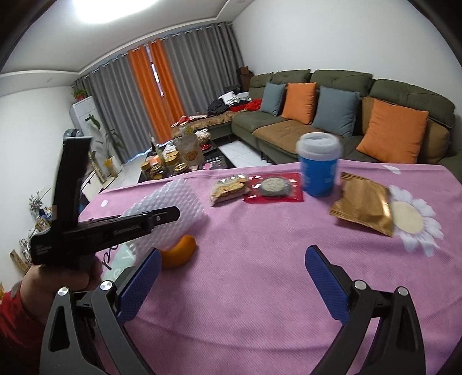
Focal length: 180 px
**Question:** Given the pink tablecloth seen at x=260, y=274 and the green sofa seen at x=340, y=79, return the one farther from the camera.
A: the pink tablecloth
B: the green sofa
**Answer:** B

**Question:** Given the sleeve and the blue cup, return the one farther from the camera.
A: the sleeve
B: the blue cup
**Answer:** A

**Question:** Given the gold wrapper and the cracker packet seen at x=229, y=189, return the one farther from the camera.
A: the gold wrapper
B: the cracker packet
**Answer:** B

**Question:** Given the orange and the red snack packet seen at x=273, y=187, return the one farther from the camera.
A: the orange
B: the red snack packet
**Answer:** B

**Question:** Along whichever side is longest, how long is the cracker packet seen at x=229, y=189?
A: 56.9 centimeters
B: 26.7 centimeters
C: 12.5 centimeters
D: 5.8 centimeters
**Answer:** D

